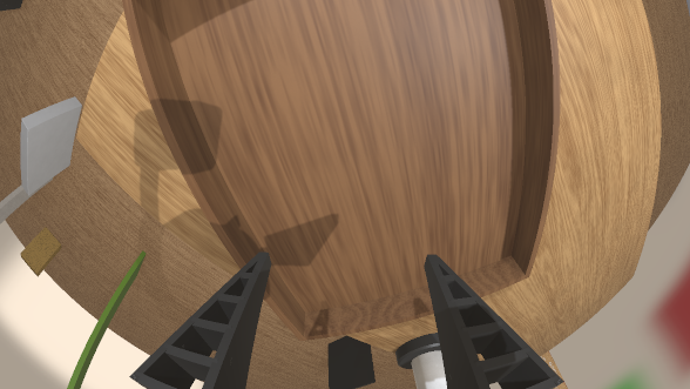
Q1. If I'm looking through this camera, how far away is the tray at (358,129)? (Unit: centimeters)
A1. 15.6

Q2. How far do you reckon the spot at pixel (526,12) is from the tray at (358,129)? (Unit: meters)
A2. 0.143

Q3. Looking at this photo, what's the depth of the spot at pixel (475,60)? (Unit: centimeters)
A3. 13.3

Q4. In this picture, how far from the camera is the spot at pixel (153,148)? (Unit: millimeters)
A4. 154

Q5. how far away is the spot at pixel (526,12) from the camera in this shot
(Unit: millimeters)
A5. 104

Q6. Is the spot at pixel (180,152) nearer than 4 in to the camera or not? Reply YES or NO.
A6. NO.

